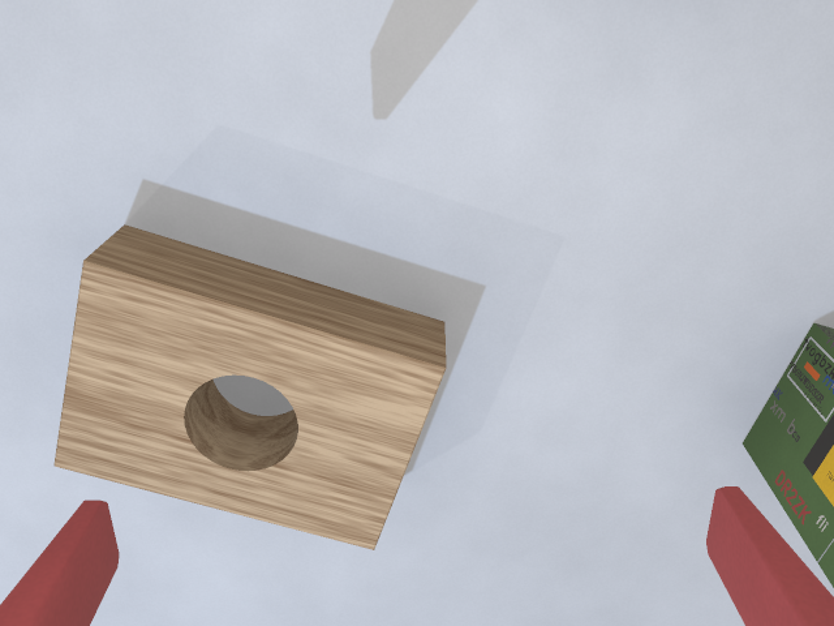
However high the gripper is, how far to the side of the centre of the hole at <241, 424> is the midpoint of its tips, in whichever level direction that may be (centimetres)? 6.1
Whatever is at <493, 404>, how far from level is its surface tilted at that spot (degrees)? 0
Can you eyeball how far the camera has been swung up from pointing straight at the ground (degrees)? 26
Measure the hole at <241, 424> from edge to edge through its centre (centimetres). 3.3
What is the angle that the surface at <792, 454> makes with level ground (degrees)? 90
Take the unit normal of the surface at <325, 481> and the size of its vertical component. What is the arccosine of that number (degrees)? 0
